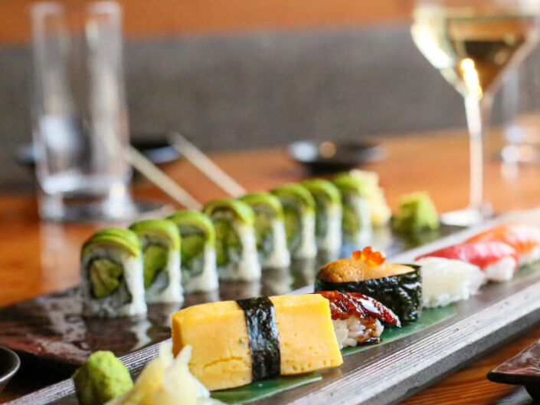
What is the distance between the chopstick @ column 206, row 166 and the nori seaweed wrap @ column 377, row 284, measured point to point? Round it. Tell me briefly. Answer: Close to 22 inches.
The chopstick @ column 206, row 166 and the nori seaweed wrap @ column 377, row 284: which is further from the camera? Answer in a sentence. Answer: That would be the chopstick.
Let me know the length of the nori seaweed wrap @ column 377, row 284. Round it. Tell me briefly. Answer: Approximately 2 inches.
